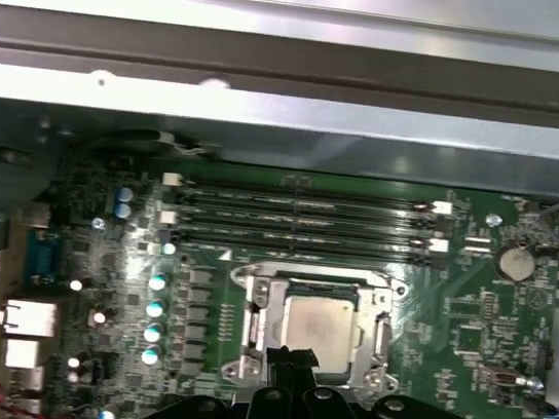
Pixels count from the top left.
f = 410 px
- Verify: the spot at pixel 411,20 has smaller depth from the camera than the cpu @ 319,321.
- No.
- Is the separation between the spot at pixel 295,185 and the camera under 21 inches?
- Yes.
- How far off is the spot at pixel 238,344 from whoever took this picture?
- 23.1 centimeters.
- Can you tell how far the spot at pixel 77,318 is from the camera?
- 22.3 centimeters.
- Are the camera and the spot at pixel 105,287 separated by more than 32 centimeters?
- No.
